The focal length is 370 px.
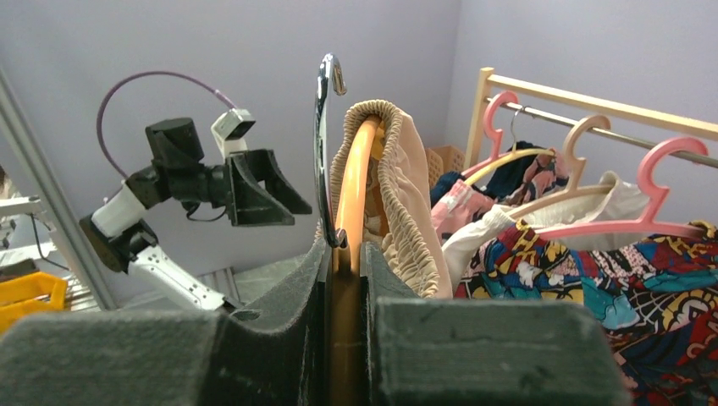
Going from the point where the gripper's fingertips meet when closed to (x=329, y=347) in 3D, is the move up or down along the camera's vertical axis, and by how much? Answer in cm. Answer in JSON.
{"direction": "down", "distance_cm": 2.4}

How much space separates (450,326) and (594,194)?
24.36 inches

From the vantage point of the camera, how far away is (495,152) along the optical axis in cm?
61.4

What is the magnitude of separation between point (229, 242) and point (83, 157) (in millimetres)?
388

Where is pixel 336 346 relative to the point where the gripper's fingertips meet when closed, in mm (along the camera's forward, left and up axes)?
(-42, 3, -24)

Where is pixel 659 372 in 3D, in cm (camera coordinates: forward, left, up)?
(57.8, -46.7, -27.3)

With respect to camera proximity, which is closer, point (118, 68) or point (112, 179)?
point (118, 68)

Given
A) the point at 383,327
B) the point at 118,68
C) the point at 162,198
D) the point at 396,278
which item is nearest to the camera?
the point at 383,327

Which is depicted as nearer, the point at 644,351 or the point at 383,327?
the point at 383,327

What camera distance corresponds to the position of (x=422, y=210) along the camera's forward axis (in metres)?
0.202

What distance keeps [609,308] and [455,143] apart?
29.50 inches

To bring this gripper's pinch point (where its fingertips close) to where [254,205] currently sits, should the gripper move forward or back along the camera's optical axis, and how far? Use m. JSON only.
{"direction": "forward", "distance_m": 0.358}

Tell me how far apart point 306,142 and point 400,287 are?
0.922 metres

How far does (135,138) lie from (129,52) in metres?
0.179

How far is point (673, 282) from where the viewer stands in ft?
1.609

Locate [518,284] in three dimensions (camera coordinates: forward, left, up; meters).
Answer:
(0.493, -0.206, -0.112)

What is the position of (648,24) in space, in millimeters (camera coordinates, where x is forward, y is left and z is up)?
(613, -478, 299)

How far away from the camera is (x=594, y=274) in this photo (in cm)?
49.5

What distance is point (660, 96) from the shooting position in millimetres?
623

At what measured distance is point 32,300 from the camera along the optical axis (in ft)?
2.783

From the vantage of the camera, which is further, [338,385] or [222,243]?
[222,243]

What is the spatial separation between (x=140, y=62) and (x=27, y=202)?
42.6cm

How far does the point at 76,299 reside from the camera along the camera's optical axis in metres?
0.935

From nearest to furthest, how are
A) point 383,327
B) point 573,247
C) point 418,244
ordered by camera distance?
1. point 383,327
2. point 418,244
3. point 573,247

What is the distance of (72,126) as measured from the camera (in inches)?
28.68

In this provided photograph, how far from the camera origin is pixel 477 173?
1.835ft

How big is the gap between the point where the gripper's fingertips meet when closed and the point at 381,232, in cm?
5.2
